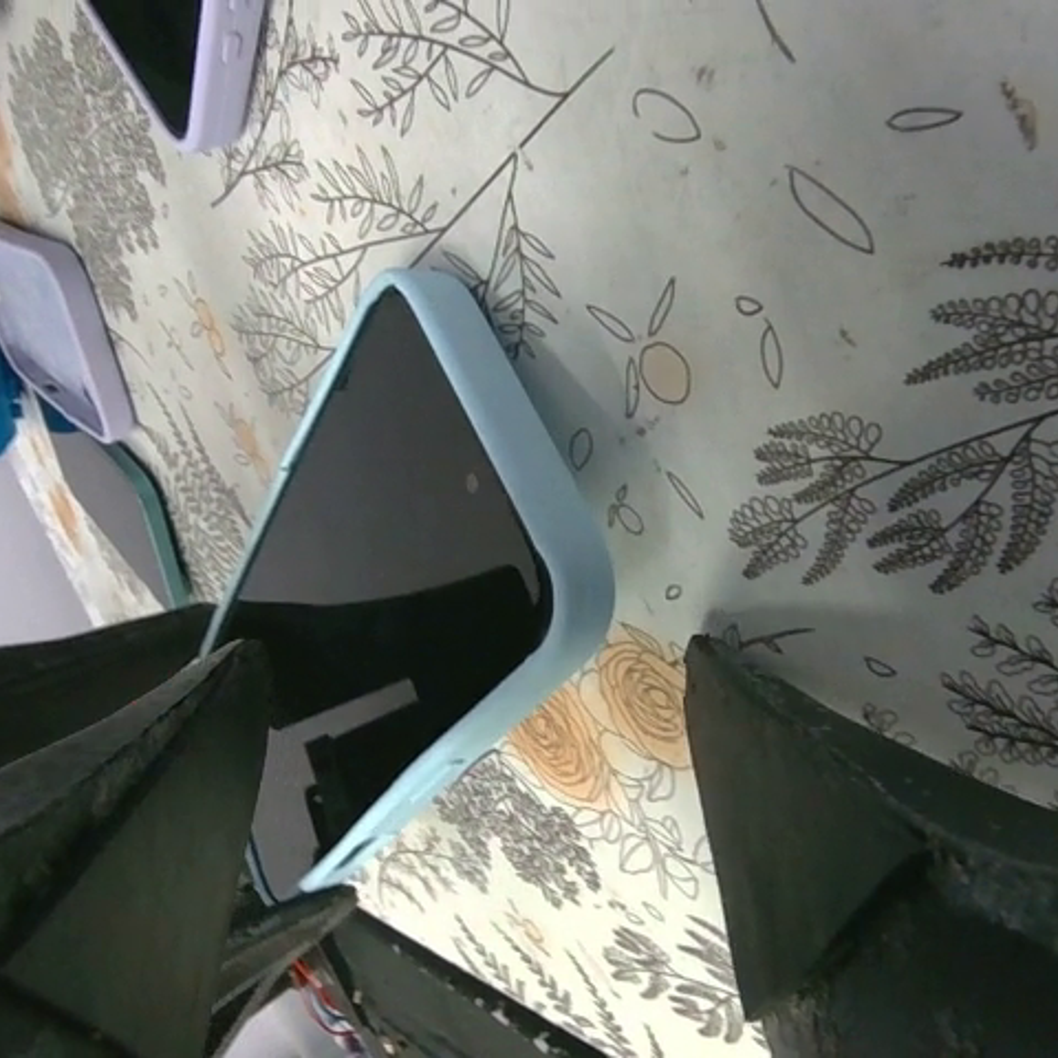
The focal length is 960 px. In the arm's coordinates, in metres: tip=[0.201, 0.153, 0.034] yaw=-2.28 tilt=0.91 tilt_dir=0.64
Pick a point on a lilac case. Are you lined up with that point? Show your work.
Lilac case: at (221, 93)
Where the gripper would land if it went straight down: (475, 656)
Error right in the picture ≈ -0.103 m
Error up in the picture ≈ 0.060 m
Picture right, in the arm's axes = (cos(yaw), sin(yaw)) = (cos(-2.28), sin(-2.28)) = (-0.651, -0.759)
Picture up, in the arm's axes = (-sin(yaw), cos(yaw)) = (0.759, -0.651)
Move = error right * picture right + error up * picture up = -0.103 * (-0.651, -0.759) + 0.060 * (0.759, -0.651) = (0.113, 0.039) m
Goal = tip + move = (0.201, 0.153) + (0.113, 0.039) = (0.314, 0.192) m
Distance to move = sqrt(0.113^2 + 0.039^2) = 0.120 m
Lined up (within 0.02 m)? 0.120 >= 0.02, so no
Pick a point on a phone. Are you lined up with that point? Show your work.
Phone: at (422, 585)
Where the gripper would land if it went straight down: (475, 656)
Error right in the picture ≈ -0.018 m
Error up in the picture ≈ 0.001 m
Picture right, in the arm's axes = (cos(yaw), sin(yaw)) = (cos(-2.28), sin(-2.28)) = (-0.651, -0.759)
Picture up, in the arm's axes = (-sin(yaw), cos(yaw)) = (0.759, -0.651)
Move = error right * picture right + error up * picture up = -0.018 * (-0.651, -0.759) + 0.001 * (0.759, -0.651) = (0.012, 0.013) m
Goal = tip + move = (0.201, 0.153) + (0.012, 0.013) = (0.213, 0.166) m
Distance to move = sqrt(0.012^2 + 0.013^2) = 0.018 m
Lined up (within 0.02 m)? 0.018 < 0.02, so yes
